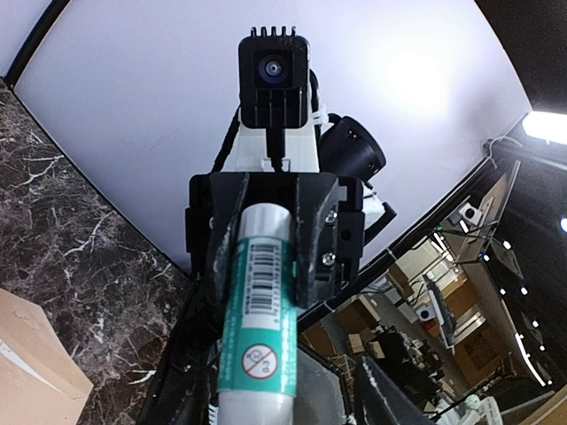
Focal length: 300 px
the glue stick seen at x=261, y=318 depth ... 0.084 m
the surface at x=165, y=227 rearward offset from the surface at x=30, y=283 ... 0.364 m
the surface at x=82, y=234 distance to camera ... 0.464 m
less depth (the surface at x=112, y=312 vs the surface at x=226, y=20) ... the surface at x=112, y=312
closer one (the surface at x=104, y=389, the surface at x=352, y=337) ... the surface at x=104, y=389
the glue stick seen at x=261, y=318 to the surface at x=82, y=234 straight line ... 0.509 m
